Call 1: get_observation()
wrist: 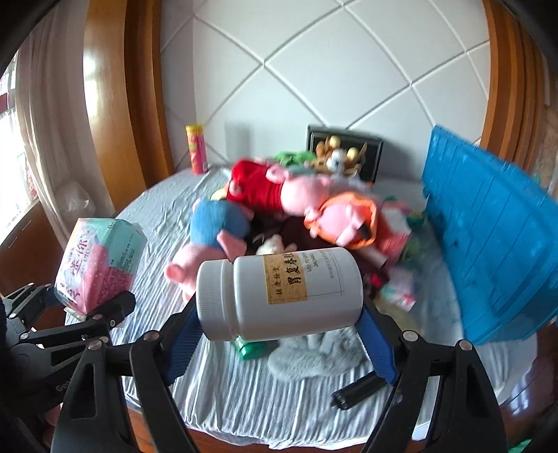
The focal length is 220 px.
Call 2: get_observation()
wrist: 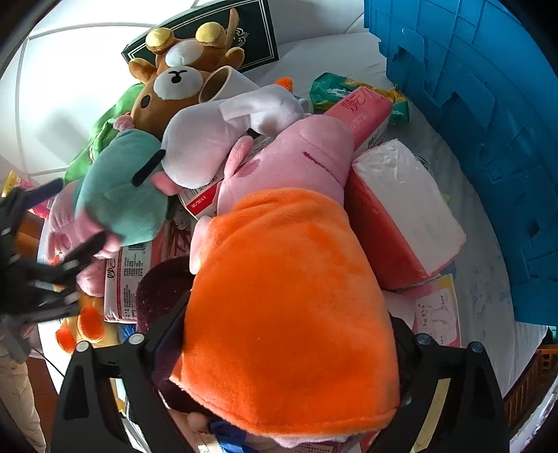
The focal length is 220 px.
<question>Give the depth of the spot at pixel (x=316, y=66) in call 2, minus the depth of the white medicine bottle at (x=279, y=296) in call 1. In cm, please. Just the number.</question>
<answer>24.5</answer>
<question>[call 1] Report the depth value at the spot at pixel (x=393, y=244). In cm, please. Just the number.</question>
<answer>36.4</answer>
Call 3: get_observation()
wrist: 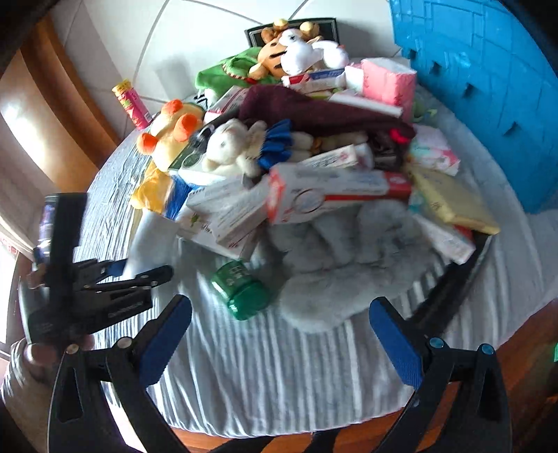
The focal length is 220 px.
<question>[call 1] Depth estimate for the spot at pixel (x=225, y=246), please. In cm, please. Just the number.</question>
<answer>32.8</answer>
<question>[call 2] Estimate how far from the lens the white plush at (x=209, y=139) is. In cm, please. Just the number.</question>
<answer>14.0</answer>
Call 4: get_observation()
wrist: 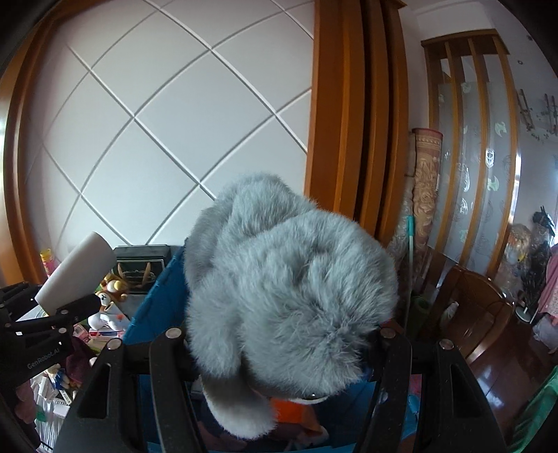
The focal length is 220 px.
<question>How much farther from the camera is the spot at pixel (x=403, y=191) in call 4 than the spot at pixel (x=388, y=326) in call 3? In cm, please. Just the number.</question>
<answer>85.6</answer>
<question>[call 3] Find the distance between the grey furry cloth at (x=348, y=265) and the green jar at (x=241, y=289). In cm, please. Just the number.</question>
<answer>8.8</answer>
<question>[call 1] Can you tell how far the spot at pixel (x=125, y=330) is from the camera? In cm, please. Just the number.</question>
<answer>29.6</answer>
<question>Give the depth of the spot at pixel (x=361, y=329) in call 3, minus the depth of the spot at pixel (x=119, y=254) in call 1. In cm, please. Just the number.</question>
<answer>4.4</answer>
